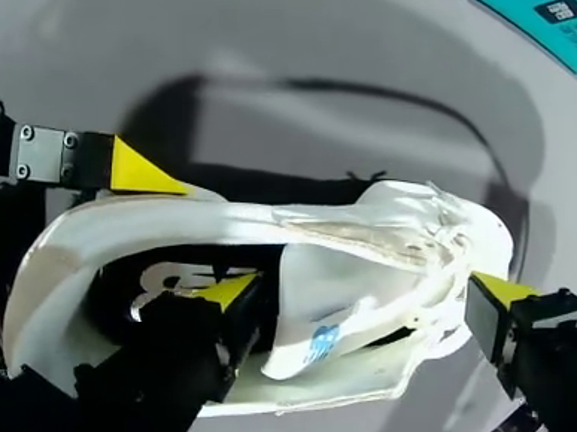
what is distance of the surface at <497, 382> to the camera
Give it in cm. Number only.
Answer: 31.8
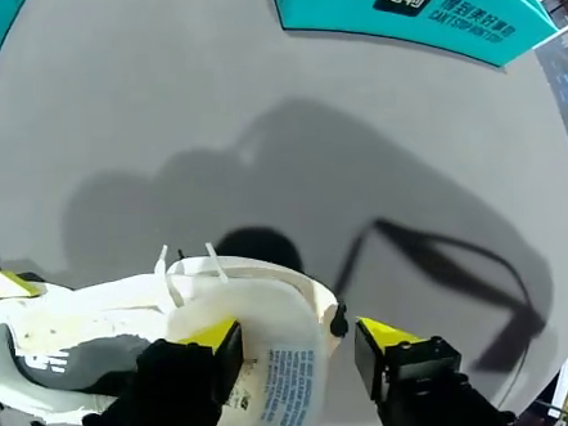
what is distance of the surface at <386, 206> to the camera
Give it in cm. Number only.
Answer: 22.3
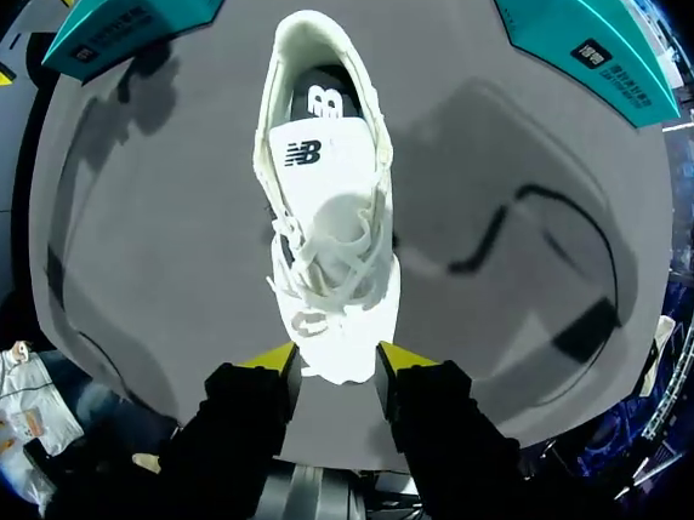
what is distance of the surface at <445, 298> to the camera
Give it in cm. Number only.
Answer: 24.5
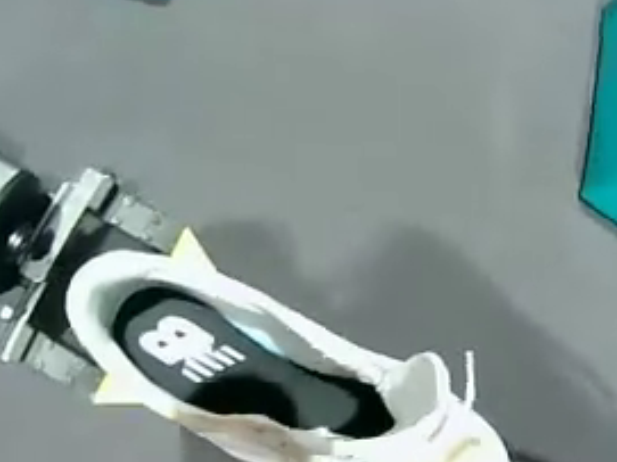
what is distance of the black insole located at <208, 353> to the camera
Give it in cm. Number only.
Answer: 27.9
